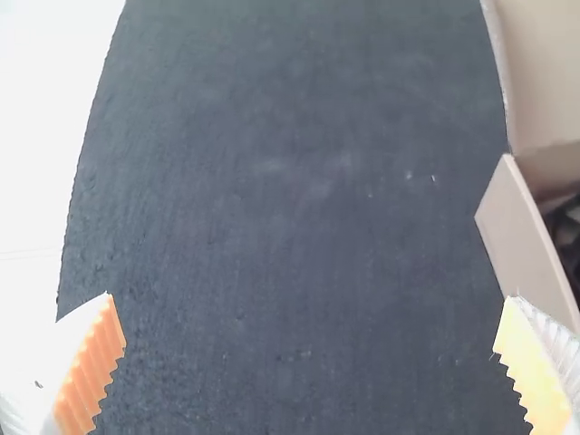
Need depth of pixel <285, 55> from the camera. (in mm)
455

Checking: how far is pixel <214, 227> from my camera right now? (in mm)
372

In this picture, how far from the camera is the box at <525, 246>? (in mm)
288

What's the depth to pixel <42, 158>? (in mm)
422

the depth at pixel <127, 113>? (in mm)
432

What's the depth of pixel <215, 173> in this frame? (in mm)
394

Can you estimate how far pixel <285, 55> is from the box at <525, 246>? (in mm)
289

